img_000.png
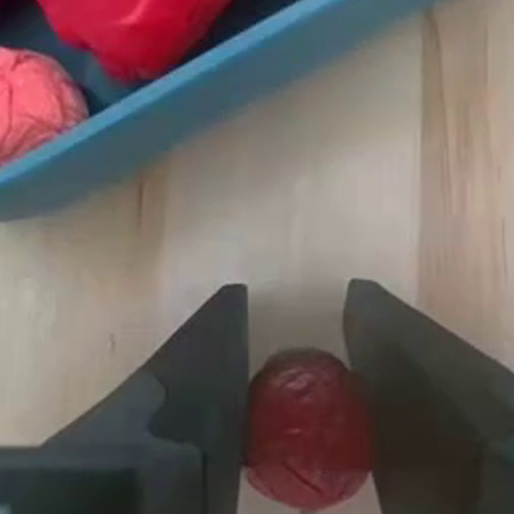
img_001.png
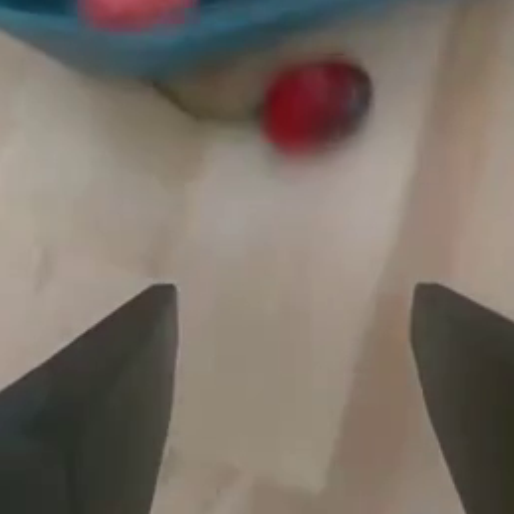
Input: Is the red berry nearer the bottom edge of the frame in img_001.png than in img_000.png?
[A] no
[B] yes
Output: [A]
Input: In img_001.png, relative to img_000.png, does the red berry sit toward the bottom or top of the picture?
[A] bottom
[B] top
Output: [B]
